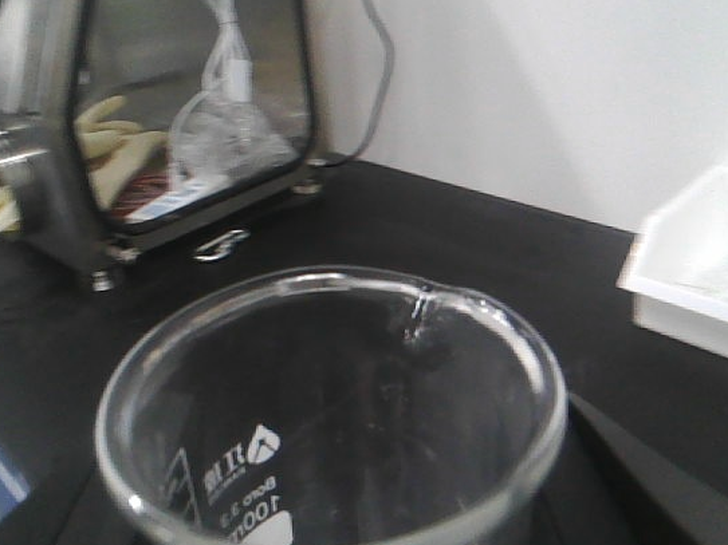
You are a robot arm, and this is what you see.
(1) the camera and the surface at (575, 494) more than 0.049 m apart? (yes/no)
Solution: yes
(2) the camera and the surface at (368, 43) more than 2 m apart? (yes/no)
Solution: no
(3) the camera and the surface at (333, 35) more than 2 m apart? (yes/no)
Solution: no
(4) the camera and the surface at (547, 305) more than 0.45 m apart? (yes/no)
Solution: yes
(5) the camera and the surface at (457, 484) more than 0.2 m apart? (yes/no)
Solution: no
(6) the camera and the surface at (666, 38) more than 1 m apart? (yes/no)
Solution: no
